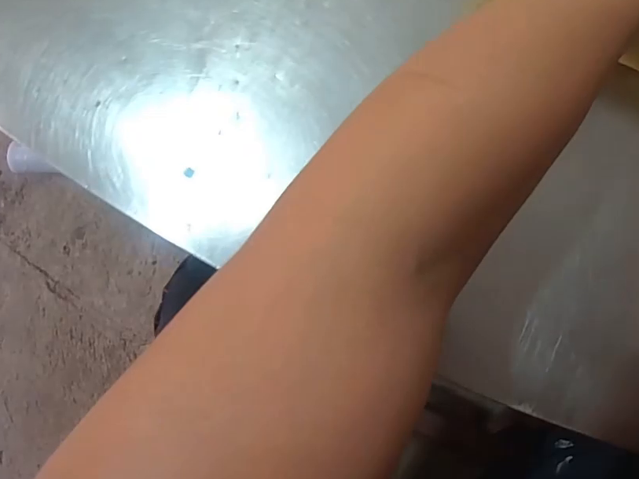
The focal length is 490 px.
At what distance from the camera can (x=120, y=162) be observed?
0.310 meters

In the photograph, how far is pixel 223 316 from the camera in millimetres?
150

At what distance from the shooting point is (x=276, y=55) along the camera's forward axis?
30.5 centimetres

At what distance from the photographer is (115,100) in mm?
312

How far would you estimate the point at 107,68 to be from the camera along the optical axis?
1.031 ft

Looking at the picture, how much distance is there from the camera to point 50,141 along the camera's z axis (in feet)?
1.035

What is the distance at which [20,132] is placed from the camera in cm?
31.8

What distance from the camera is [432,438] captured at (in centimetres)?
54.5

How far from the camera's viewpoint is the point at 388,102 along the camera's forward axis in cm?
17.1

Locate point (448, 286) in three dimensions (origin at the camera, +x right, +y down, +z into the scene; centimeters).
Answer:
(4.7, 1.8, 17.2)
